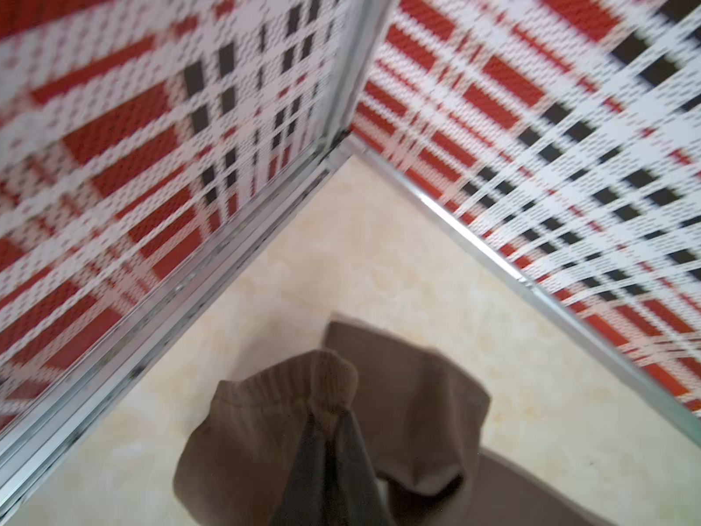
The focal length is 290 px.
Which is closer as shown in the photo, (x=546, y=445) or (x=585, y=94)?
(x=585, y=94)

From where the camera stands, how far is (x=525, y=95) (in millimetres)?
337

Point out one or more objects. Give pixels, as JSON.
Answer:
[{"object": "trousers", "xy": [249, 437]}]

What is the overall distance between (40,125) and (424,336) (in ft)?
1.23

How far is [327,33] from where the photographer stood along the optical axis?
31.1 centimetres

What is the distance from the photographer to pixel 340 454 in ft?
0.24

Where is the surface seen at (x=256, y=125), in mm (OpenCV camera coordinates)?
(-100, -136, 303)

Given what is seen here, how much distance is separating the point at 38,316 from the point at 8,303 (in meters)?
0.04

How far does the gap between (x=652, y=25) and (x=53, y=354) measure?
0.57 meters

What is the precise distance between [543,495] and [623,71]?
415 millimetres

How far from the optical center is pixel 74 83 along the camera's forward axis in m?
0.13

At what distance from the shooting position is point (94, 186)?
17.6 cm

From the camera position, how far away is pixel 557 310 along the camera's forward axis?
502 mm

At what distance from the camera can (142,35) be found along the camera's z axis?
0.478 feet

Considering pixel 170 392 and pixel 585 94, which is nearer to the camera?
pixel 170 392

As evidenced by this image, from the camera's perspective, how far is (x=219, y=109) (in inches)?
9.30

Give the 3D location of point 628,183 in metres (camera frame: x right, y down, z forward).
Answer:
(0.306, -0.083, 0.350)

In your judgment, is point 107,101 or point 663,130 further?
point 663,130
